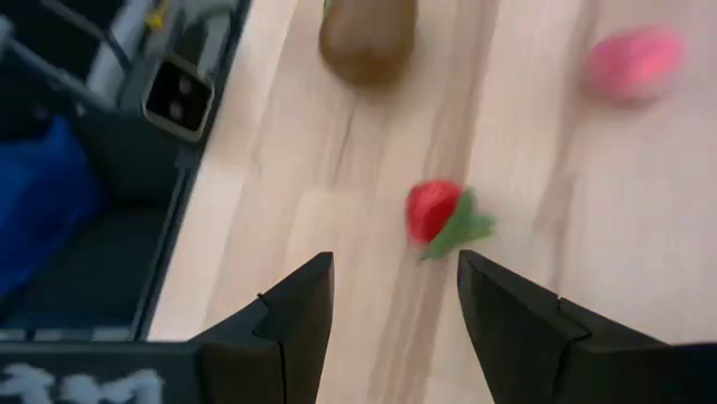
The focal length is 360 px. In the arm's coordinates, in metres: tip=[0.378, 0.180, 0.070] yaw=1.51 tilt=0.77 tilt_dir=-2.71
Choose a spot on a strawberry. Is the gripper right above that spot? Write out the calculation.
Strawberry: pixel (437, 213)
Spot straight below the gripper: (446, 284)
Gap right in the image: about 0.003 m
Gap up in the image: about 0.027 m
Image right, in the arm's axes = (cos(yaw), sin(yaw)) = (cos(1.51), sin(1.51)) = (0.061, 0.998)
Image up, in the arm's axes = (-sin(yaw), cos(yaw)) = (-0.998, 0.061)
Move = gap right * image right + gap up * image up = 0.003 * (0.061, 0.998) + 0.027 * (-0.998, 0.061) = (-0.027, 0.005) m
New position = tip + move = (0.378, 0.180) + (-0.027, 0.005) = (0.351, 0.185) m
Length of the move = sqrt((-0.027)^2 + 0.005^2) = 0.027 m
Lined up (within 0.02 m)? 0.027 >= 0.02, so no
